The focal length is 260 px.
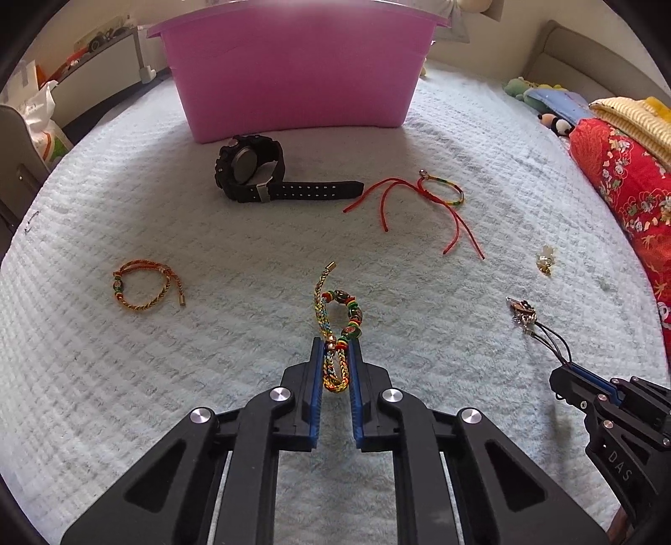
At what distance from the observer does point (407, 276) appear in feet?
0.580

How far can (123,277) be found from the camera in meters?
0.164

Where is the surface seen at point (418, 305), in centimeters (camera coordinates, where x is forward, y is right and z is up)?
(16.6, 5.6, -1.7)

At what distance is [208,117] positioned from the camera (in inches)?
9.62

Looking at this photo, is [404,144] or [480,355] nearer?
[480,355]

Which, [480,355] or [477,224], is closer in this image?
[480,355]

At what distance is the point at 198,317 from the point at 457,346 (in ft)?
0.561

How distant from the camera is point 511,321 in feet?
0.529

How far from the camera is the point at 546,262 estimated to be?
0.196m

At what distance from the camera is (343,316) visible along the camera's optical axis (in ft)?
0.524

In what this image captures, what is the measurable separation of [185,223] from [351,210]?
14.7cm

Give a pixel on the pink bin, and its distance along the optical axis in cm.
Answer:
(294,63), 20.8 cm

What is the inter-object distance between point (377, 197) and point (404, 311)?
11.1cm

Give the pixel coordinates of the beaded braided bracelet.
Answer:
(338, 325)

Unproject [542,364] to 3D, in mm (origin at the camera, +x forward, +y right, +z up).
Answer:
(142, 159, -64)

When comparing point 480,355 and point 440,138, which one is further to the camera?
point 440,138

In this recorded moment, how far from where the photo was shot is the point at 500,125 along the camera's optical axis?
414mm

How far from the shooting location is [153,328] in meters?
0.145

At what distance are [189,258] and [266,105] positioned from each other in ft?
0.694
